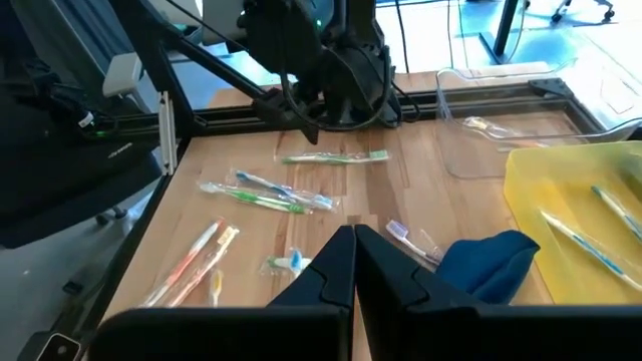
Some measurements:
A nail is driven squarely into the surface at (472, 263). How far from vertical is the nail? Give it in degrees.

26 deg

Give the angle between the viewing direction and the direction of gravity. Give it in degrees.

44 deg

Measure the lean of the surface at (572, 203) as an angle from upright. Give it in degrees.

90 deg

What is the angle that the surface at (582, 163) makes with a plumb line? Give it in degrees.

14 deg

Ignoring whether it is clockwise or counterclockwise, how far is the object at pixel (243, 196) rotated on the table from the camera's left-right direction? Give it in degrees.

22 deg

